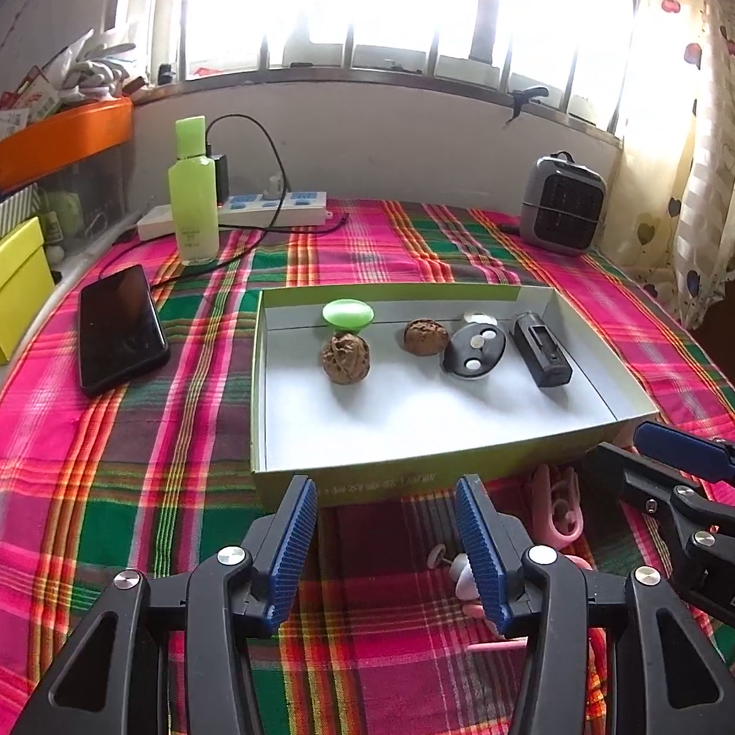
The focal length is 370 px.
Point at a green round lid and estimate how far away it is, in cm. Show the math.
Position in the image: (348, 314)
Edges: (322, 310), (372, 319)
Size in pixels = √((372 − 322)² + (319 − 310)²) = 51 px
True size ≈ 3.3 cm
Depth = focal length × true size / size in pixels = 370 × 3.3 / 51 = 23.9 cm
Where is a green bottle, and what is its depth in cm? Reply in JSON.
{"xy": [195, 195], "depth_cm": 27.7}
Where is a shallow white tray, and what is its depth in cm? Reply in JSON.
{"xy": [594, 368], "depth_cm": 24.8}
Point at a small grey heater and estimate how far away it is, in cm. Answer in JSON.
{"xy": [561, 207], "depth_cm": 40.2}
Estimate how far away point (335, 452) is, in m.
0.189
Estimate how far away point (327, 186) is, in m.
0.551
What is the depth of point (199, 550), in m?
0.144
